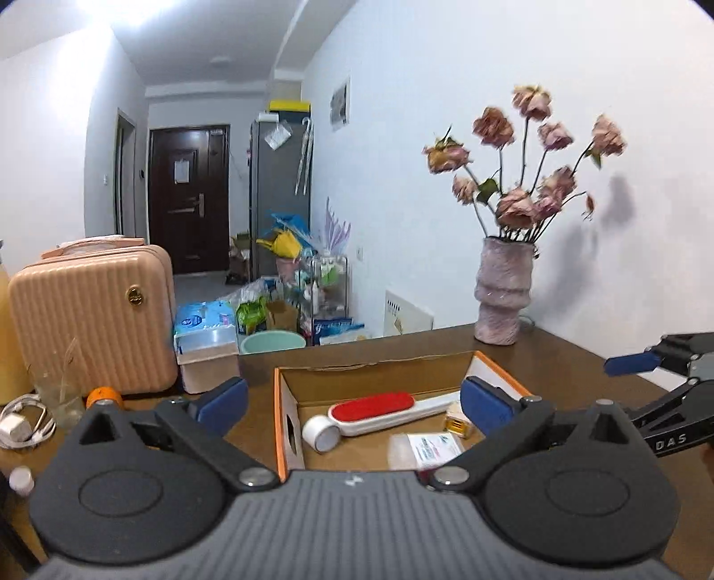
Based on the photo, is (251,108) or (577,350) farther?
(251,108)

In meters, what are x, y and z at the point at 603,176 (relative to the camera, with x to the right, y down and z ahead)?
(0.582, -0.286, 0.586)

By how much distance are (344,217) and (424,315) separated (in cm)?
109.7

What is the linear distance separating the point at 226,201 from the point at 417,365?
14.674 ft

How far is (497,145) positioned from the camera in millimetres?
496

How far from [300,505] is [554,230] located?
91.2 centimetres

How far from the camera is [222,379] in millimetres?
504

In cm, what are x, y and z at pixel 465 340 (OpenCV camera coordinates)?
(25.4, 9.9, 74.4)

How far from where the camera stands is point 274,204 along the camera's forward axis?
290.8cm

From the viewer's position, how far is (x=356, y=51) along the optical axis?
5.868ft

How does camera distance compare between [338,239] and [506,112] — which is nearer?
[506,112]

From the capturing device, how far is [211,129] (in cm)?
388.8

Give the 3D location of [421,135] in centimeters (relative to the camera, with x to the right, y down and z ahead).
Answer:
(28.0, -69.8, 129.4)

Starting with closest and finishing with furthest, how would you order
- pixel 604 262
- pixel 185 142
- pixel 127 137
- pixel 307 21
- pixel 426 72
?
pixel 604 262, pixel 426 72, pixel 307 21, pixel 127 137, pixel 185 142

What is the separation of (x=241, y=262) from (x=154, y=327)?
3677 millimetres

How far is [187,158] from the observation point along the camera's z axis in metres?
3.89

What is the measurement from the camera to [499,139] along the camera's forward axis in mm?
482

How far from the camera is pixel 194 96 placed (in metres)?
3.58

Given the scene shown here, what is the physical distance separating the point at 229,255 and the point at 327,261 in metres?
2.63

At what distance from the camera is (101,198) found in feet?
7.36

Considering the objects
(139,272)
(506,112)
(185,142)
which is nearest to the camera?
(139,272)

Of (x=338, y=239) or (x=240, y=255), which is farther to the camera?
(x=240, y=255)

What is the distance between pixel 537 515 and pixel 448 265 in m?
1.26
